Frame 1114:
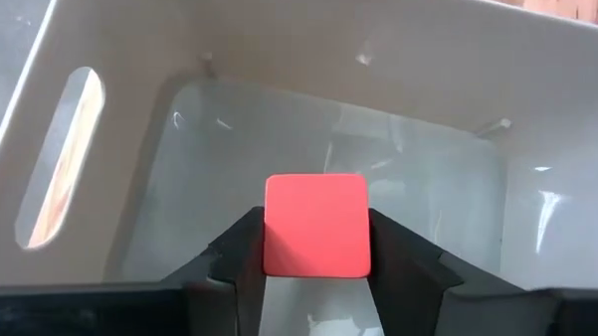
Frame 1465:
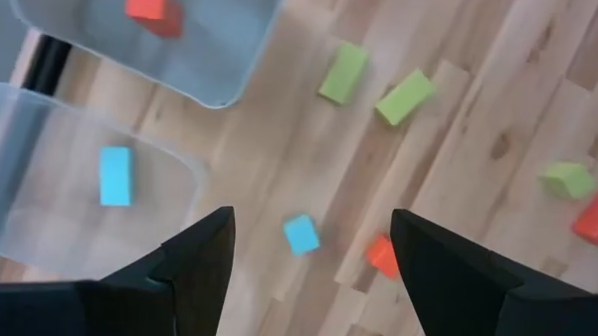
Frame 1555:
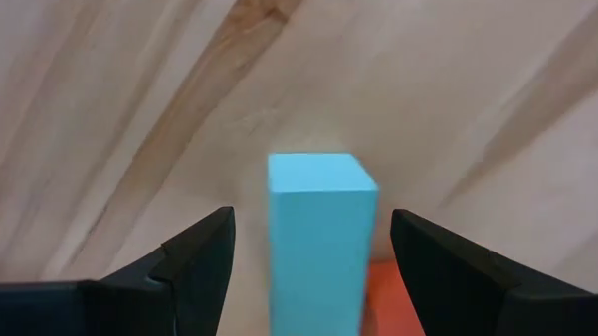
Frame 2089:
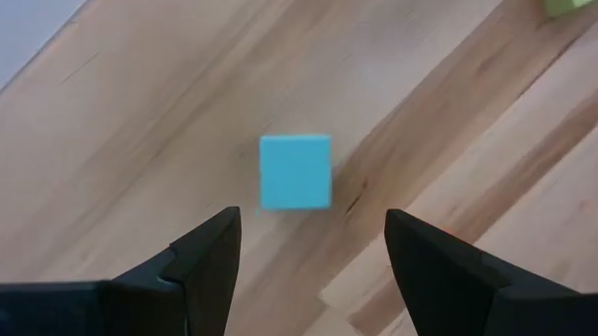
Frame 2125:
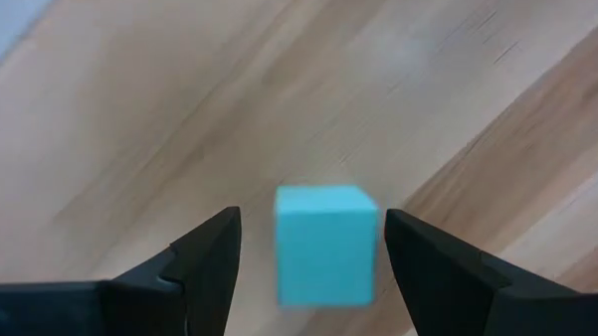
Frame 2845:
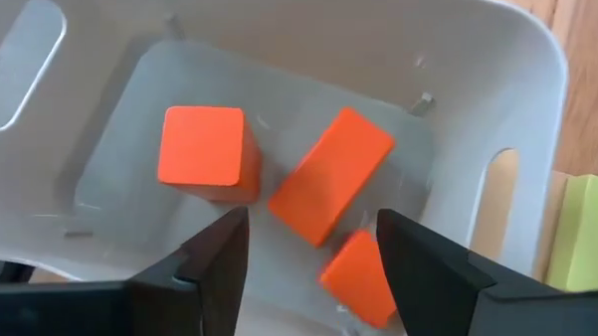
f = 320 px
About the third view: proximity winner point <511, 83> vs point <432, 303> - point <432, 303>
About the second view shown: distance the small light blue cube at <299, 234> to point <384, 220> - 4 inches
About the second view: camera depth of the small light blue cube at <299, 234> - 13 inches
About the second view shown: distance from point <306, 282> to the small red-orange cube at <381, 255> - 4 inches
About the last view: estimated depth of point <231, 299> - 3 inches
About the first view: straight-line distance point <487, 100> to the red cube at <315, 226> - 4 inches
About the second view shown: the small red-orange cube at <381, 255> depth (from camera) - 14 inches
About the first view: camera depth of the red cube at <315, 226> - 4 inches
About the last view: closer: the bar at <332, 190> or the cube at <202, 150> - the cube
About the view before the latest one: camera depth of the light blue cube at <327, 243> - 4 inches
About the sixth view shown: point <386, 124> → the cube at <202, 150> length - 4 inches
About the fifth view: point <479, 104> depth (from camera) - 4 inches
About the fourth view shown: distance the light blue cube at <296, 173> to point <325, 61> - 2 inches
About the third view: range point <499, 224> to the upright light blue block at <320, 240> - 3 inches
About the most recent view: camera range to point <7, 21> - 5 inches
